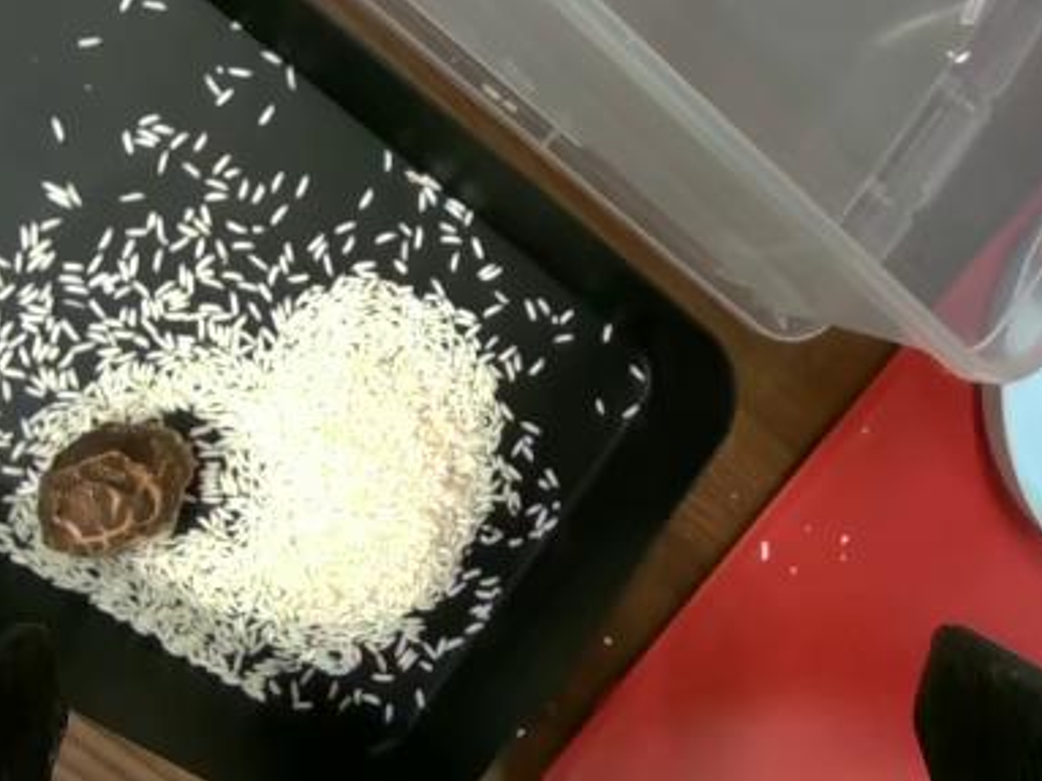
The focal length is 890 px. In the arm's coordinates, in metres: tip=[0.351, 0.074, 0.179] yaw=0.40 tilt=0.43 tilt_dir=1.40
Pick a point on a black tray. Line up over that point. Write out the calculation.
Black tray: at (352, 779)
Where the gripper would land: (347, 409)
Gap right in the picture ≈ 0.001 m
Gap up in the picture ≈ -0.119 m
Picture right, in the arm's axes = (cos(yaw), sin(yaw)) = (cos(0.40), sin(0.40)) = (0.921, 0.389)
Picture up, in the arm's axes = (-sin(yaw), cos(yaw)) = (-0.389, 0.921)
Move = gap right × picture right + gap up × picture up = 0.001 × (0.921, 0.389) + (-0.119) × (-0.389, 0.921) = (0.047, -0.109) m
Goal = tip + move = (0.351, 0.074) + (0.047, -0.109) = (0.398, -0.035) m
Distance to move = √(0.047² + (-0.109)²) = 0.119 m
Lined up before moving (within 0.02 m)? 0.119 ≥ 0.02, so no
